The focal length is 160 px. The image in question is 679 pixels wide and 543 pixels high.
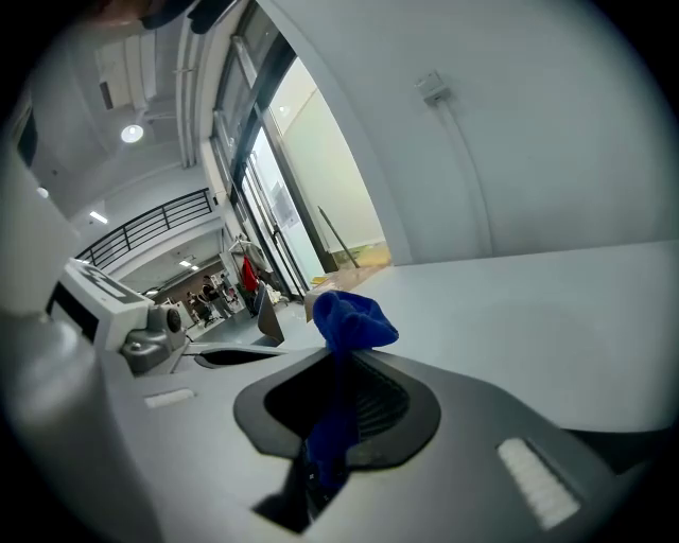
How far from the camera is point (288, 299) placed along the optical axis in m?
3.030

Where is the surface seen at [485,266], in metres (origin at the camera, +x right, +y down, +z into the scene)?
(0.336, -0.005, 0.301)

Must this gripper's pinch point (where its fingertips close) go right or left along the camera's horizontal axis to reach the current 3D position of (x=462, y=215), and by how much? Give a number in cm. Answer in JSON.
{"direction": "right", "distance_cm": 37.9}

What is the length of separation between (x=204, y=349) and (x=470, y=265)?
0.498 meters

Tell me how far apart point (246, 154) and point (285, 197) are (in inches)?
43.40

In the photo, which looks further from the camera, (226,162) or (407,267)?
(226,162)

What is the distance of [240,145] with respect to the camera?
1.619 m

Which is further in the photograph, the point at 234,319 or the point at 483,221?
the point at 234,319

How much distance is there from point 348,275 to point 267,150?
166.8 centimetres

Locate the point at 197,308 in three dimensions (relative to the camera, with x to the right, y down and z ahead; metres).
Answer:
(-4.381, 1.205, 3.868)

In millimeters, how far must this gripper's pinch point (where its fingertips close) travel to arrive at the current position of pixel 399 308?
254

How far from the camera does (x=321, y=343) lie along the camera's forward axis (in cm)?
30.6

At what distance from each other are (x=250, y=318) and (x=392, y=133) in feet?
11.994

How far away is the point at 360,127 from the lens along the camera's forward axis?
47.4 centimetres

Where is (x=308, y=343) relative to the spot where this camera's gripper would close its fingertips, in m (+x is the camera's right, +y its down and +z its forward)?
(-0.064, 0.107, 0.217)

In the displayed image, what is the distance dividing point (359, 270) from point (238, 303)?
4422 mm

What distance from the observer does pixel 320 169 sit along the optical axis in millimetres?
1116

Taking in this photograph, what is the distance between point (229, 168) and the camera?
221.5 centimetres

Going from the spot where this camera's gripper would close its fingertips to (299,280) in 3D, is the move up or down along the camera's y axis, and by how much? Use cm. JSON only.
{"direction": "down", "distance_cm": 11.5}

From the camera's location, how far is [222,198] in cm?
299.8

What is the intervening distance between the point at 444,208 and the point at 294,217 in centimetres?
148.0

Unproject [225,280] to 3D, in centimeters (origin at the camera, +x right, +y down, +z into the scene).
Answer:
(-313.8, 32.0, 379.6)

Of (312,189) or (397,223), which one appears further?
(312,189)

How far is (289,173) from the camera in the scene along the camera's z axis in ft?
4.373

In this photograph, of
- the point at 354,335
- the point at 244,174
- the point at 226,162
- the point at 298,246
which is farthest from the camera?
the point at 226,162

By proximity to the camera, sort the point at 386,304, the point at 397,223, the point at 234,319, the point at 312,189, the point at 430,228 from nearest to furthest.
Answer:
the point at 386,304 < the point at 430,228 < the point at 397,223 < the point at 312,189 < the point at 234,319

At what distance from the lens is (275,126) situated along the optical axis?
3.932 feet
